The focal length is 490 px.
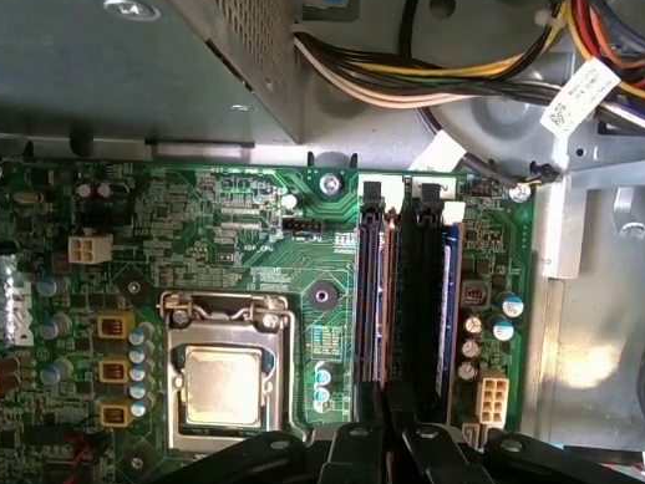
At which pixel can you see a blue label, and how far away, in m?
(445, 301), 0.166 m

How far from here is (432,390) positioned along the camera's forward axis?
17.3 cm

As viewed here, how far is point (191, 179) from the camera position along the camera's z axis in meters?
0.194

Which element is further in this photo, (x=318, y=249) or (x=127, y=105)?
(x=318, y=249)

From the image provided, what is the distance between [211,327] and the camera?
0.634 ft

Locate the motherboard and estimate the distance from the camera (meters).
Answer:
(232,225), 0.194 meters

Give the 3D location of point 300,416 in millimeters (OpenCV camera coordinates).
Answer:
(-9, 71, 198)

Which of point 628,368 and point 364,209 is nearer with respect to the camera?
point 364,209

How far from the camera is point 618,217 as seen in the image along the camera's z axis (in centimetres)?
20.0

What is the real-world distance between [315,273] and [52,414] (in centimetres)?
12.5

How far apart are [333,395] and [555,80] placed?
151mm

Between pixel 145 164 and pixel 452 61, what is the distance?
0.126 m

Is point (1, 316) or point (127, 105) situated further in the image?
point (1, 316)

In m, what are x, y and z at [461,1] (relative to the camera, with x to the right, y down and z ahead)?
(0.054, -0.093, 0.192)

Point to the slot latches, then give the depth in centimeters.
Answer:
[371,192], 16.9 centimeters

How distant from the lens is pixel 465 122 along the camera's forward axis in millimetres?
195

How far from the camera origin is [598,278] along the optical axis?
0.202 meters

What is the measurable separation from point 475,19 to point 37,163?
0.179 m

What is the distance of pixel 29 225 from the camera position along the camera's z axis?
0.652 feet

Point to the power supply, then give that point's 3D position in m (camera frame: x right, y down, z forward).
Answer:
(94, 37), at (-0.033, -0.030, 0.075)

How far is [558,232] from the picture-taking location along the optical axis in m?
0.191
